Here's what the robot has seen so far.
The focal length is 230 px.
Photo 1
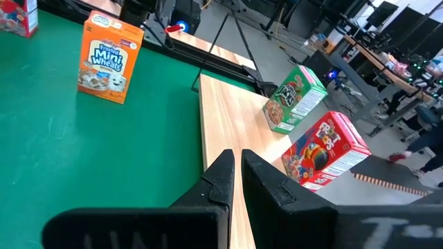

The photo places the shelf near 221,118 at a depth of 415 mm.
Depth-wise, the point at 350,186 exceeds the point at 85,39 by 1657 mm.
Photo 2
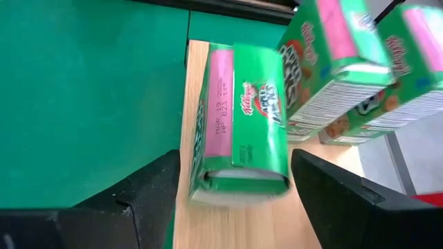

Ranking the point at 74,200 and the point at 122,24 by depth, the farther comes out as the point at 122,24.
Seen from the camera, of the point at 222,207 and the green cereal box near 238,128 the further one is the point at 222,207.
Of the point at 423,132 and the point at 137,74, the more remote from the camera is the point at 423,132.
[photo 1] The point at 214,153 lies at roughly 346 mm from the camera.
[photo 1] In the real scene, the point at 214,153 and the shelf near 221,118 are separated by 89 mm, point to point.
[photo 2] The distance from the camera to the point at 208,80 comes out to 106 mm.
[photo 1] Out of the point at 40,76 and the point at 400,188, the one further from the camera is the point at 400,188.
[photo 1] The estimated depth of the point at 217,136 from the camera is 374 mm.
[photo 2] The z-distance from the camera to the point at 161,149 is 248 mm.
